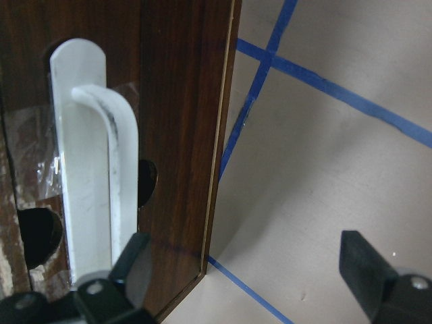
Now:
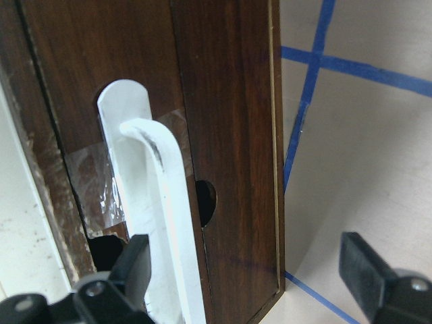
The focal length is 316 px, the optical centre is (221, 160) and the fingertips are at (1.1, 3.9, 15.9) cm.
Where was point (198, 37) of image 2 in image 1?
[164, 10]
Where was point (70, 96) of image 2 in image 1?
[20, 47]
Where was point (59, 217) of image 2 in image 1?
out of view
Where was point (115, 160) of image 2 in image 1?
[60, 127]
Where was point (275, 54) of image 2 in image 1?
[231, 45]
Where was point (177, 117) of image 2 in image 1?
[131, 90]
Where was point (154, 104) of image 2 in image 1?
[110, 73]
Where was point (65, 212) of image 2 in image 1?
out of view
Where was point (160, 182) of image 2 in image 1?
[111, 157]
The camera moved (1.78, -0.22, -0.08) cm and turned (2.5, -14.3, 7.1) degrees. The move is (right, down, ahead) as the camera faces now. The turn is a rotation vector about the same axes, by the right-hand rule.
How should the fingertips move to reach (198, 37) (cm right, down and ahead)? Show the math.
Same point in image 1: (164, 10)
Lens distortion: small
Corrected for the turn = (164, 10) rotated by (-2.5, 14.3, -7.1) degrees = (227, 32)
Parallax in x = 227 - 198 = 29 px
Pixels from centre = 227 - 221 = 6 px
Depth = (focal length * move right - pixels from centre * move ahead) / parallax = (316 * 1.78 - 6 * (-0.08)) / 29 = (562.48 - (-0.48)) / 29 = 562.96 / 29 = 19.4 cm
Right of the camera = (x - centre x) * depth / focal length = (198 - 221) * 19.4 / 316 = -1.4 cm
Down from the camera = (y - centre y) * depth / focal length = (37 - 160) * 19.4 / 316 = -7.6 cm
Offset = (right, down, depth) - fingertips = (-1.4, -7.6, 19.4) - (1.1, 3.9, 15.9) = (-2.5, -11.5, 3.5) cm
If I closed now, would that point be between the fingertips? no
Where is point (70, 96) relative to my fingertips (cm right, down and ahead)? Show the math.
Same point in image 1: (20, 47)
Lens distortion: small
Corrected for the turn = (20, 47) rotated by (-2.5, 14.3, -7.1) degrees = (109, 92)
Parallax in x = 109 - 70 = 39 px
Pixels from centre = 109 - 221 = -112 px
Depth = (focal length * move right - pixels from centre * move ahead) / parallax = (316 * 1.78 - (-112) * (-0.08)) / 39 = (562.48 - 8.96) / 39 = 553.52 / 39 = 14.2 cm
Right of the camera = (x - centre x) * depth / focal length = (70 - 221) * 14.2 / 316 = -6.8 cm
Down from the camera = (y - centre y) * depth / focal length = (96 - 160) * 14.2 / 316 = -2.9 cm
Offset = (right, down, depth) - fingertips = (-6.8, -2.9, 14.2) - (1.1, 3.9, 15.9) = (-7.9, -6.8, -1.7) cm
If I closed now, would that point be between the fingertips? no
